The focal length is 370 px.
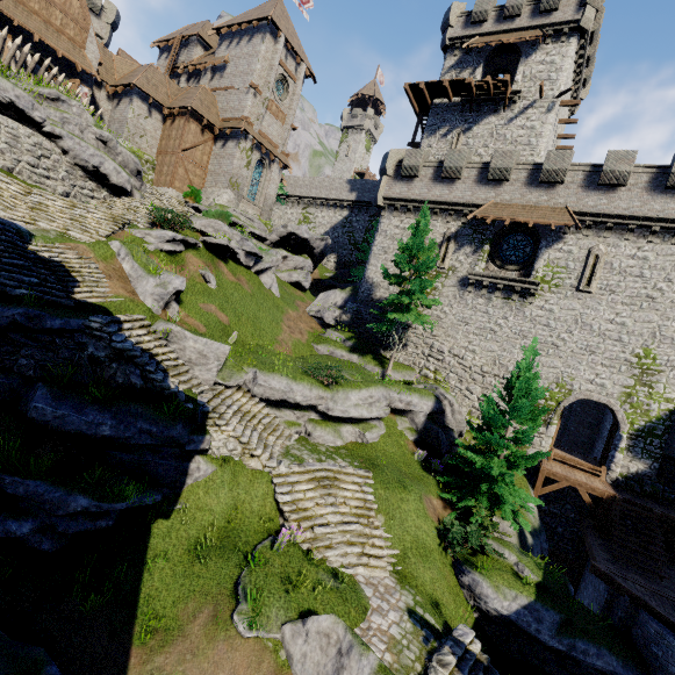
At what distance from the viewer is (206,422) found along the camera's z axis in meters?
12.8

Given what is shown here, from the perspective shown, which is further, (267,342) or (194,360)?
(267,342)

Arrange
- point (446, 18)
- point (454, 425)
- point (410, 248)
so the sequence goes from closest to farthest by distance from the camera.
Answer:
point (454, 425)
point (410, 248)
point (446, 18)

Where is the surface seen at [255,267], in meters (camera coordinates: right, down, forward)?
(-5.83, -4.87, 26.05)

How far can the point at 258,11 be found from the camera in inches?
1315

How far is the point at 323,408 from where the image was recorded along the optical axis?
17225 millimetres

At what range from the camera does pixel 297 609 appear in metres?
9.26

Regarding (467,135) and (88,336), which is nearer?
(88,336)

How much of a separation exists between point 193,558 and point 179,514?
4.85ft

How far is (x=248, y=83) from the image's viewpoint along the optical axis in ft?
105

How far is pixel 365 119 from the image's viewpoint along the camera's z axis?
71462 mm

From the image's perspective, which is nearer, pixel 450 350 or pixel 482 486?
pixel 482 486

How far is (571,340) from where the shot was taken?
22.0 metres

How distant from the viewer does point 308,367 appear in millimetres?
18805

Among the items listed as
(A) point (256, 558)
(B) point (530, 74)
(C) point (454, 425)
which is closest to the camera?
(A) point (256, 558)

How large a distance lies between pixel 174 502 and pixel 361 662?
6887 millimetres

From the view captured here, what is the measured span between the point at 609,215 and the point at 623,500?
49.5ft

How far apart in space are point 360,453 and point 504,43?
34.5 meters

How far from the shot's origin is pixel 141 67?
31.2 meters

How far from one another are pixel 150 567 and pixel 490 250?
24637 millimetres

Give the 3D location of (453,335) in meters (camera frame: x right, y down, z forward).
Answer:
(7.72, -0.13, 25.11)

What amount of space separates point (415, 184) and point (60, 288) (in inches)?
901

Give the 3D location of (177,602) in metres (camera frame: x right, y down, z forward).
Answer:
(-4.05, 6.68, 9.09)
